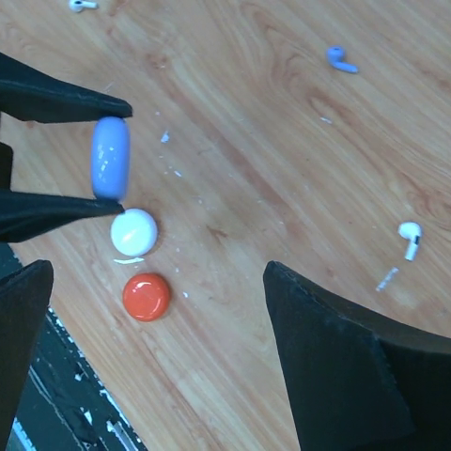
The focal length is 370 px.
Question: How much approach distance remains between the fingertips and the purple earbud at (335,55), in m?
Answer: 0.255 m

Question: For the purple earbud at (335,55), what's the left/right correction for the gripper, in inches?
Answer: 6.2 in to the right

